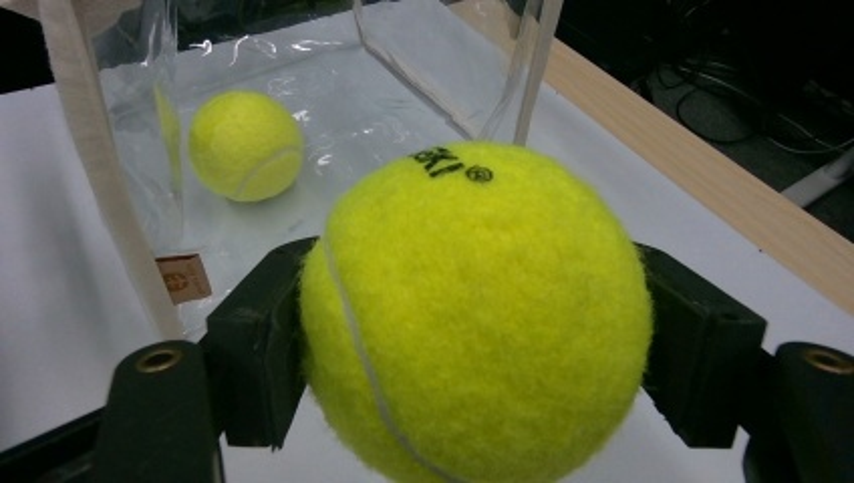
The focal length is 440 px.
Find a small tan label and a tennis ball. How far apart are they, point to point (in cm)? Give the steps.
Small tan label: pixel (182, 268), depth: about 20.0 cm
Tennis ball: pixel (476, 304), depth: about 6.1 cm
Offset across the image: about 11.9 cm
Depth offset = 20.0 - 6.1 = 13.9 cm
Distance = sqrt(offset across the image^2 + depth offset^2) = sqrt(11.9^2 + 13.9^2) = 18.3 cm
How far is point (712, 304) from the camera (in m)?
0.07
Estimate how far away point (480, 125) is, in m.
0.35
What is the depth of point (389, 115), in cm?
34.9
